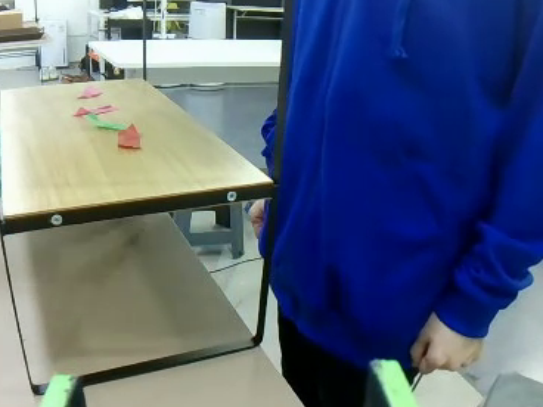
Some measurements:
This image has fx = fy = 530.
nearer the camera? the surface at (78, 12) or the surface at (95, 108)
surface at (95, 108)
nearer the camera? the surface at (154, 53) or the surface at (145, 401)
surface at (145, 401)
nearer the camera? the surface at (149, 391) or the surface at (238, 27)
surface at (149, 391)
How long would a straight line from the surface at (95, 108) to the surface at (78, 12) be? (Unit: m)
6.172
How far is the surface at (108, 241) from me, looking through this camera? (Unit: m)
0.625
